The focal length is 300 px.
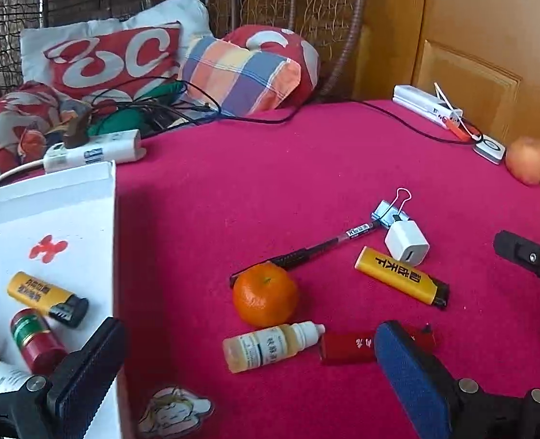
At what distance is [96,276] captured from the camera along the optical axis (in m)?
0.195

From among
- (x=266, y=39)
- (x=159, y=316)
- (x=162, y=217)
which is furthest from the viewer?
(x=266, y=39)

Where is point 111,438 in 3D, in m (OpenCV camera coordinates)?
(-0.084, 0.117, 0.110)

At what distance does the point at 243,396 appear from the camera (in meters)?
0.144

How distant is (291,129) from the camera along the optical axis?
16.29 inches

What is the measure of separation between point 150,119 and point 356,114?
366 millimetres

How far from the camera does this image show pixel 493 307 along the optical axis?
0.639 ft

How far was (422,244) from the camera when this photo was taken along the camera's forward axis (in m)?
0.212

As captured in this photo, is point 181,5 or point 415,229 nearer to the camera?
point 415,229

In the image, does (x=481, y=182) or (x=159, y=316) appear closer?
(x=159, y=316)

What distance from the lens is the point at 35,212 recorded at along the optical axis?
0.787 feet

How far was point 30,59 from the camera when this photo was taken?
511mm

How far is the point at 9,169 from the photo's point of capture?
0.294 metres

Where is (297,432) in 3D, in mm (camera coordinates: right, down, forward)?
(17, 113, 129)

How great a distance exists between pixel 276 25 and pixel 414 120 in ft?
1.436

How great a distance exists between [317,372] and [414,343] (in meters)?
0.090

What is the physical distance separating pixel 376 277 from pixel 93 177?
10.68 inches
